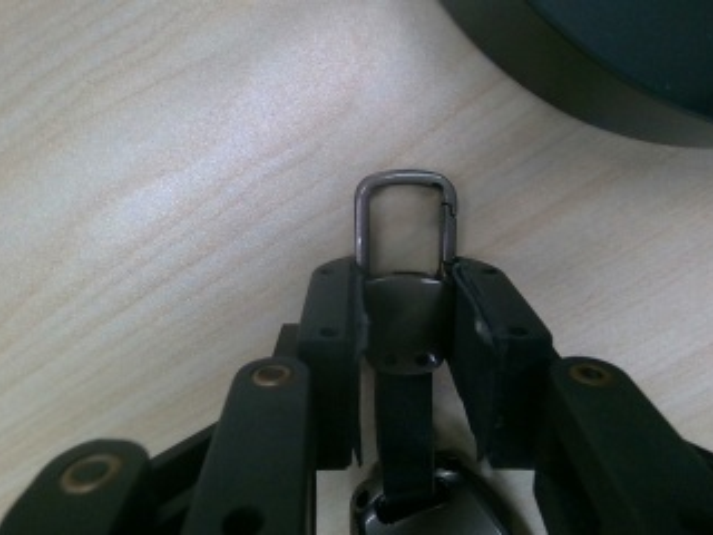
Looking through the camera, point (79, 435) is about 117 mm away.
Relative to the camera, the dark key fob @ (406, 324) sits at a depth of 88 mm.
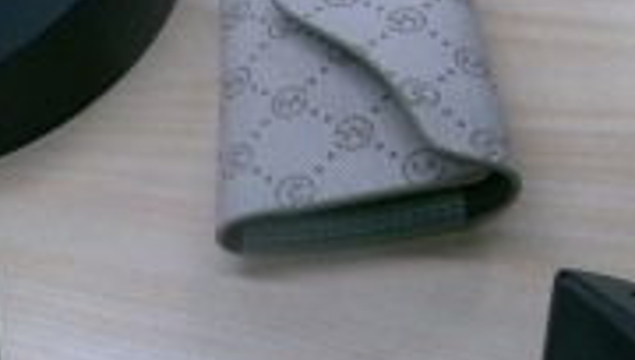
Looking through the camera, the key pouch @ (361, 61) is about 183 mm away.
Relative to the camera, point (597, 118) sits at a depth of 191 mm.
